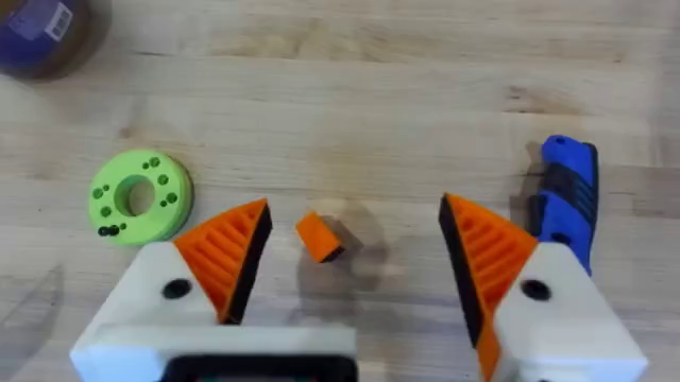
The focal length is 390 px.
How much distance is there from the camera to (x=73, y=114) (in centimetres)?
38.9

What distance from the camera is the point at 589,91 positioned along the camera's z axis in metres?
0.37

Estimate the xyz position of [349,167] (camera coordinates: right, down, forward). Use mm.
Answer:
(4, -17, 366)

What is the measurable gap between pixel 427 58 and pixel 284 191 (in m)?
0.19

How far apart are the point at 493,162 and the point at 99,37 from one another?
0.42 meters

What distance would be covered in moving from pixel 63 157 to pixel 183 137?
0.395ft

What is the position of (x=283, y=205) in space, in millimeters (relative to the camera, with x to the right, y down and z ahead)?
(-57, 19, 362)

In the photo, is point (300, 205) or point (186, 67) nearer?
point (300, 205)

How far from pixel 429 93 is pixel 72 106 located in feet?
1.17

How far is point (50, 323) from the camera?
1.153 feet

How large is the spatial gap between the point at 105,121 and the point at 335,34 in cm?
24.5

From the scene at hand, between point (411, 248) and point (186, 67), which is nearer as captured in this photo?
point (411, 248)

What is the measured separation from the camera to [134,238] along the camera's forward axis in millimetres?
342

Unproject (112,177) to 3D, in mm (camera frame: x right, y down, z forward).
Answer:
(-212, -7, 355)

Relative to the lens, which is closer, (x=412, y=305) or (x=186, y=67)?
(x=412, y=305)

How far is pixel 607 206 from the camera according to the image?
0.35 meters

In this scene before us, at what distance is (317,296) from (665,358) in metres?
0.30

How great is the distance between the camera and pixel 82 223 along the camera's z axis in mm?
367

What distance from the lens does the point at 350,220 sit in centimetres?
35.7

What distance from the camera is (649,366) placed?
0.32 m

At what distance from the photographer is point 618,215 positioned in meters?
0.35
